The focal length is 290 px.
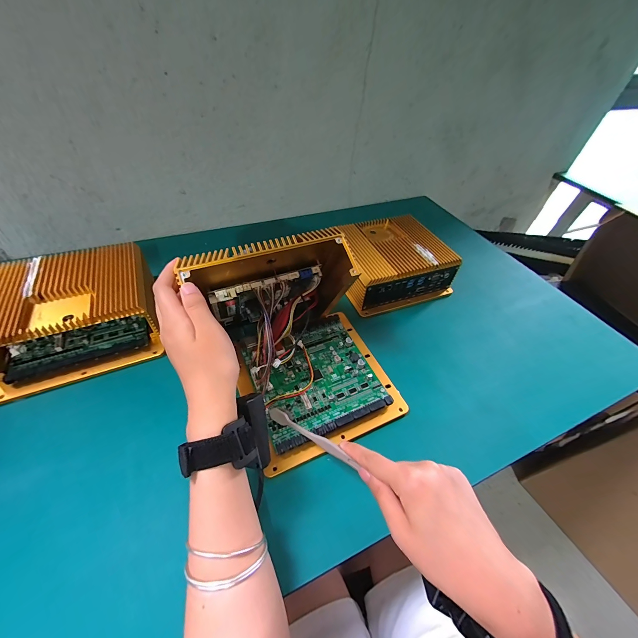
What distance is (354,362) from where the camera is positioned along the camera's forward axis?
1.268ft

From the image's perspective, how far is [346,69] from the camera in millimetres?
518

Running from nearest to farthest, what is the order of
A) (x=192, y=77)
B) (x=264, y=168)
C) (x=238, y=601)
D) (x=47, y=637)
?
(x=238, y=601) → (x=47, y=637) → (x=192, y=77) → (x=264, y=168)

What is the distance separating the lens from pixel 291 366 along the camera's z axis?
378mm

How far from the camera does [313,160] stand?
0.61m

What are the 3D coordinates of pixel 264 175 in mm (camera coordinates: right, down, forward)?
(-111, -294, 585)

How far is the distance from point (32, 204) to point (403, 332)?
63.9 cm

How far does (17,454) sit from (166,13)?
1.860 feet

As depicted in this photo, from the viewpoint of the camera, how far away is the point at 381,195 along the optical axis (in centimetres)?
72.8

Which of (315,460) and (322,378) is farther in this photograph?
(322,378)

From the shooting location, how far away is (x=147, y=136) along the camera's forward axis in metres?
0.47

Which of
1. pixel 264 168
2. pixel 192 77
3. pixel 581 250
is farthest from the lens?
pixel 581 250

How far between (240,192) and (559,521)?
128.4 cm

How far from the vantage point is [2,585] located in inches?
9.51

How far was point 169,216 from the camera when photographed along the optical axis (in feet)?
1.86

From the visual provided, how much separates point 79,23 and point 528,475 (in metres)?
1.48

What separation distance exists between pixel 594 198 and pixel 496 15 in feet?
2.23

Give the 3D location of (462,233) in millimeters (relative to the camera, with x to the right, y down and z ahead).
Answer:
(319, -191, 633)

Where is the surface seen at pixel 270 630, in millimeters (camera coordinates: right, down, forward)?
(-34, 219, 201)

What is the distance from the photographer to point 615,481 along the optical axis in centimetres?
70.9

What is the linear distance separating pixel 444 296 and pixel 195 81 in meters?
0.53

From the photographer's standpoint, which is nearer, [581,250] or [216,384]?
[216,384]

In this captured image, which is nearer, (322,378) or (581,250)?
(322,378)
